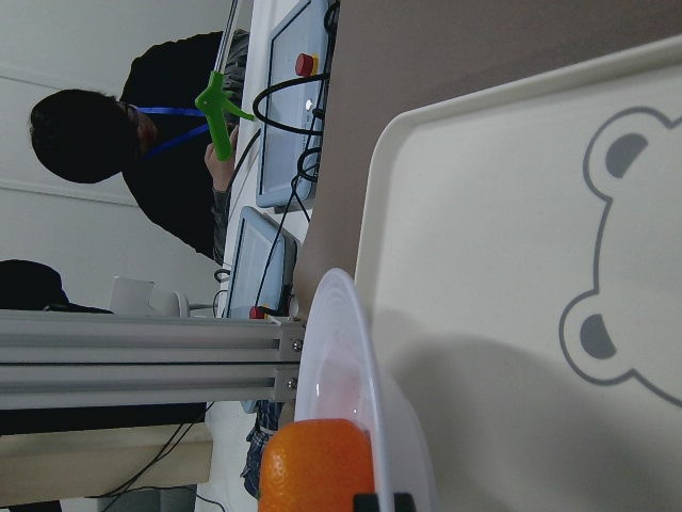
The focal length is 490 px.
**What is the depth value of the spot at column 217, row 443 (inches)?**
39.9 inches

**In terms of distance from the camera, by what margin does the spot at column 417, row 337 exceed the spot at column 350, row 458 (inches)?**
4.3 inches

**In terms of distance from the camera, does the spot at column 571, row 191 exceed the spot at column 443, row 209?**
no

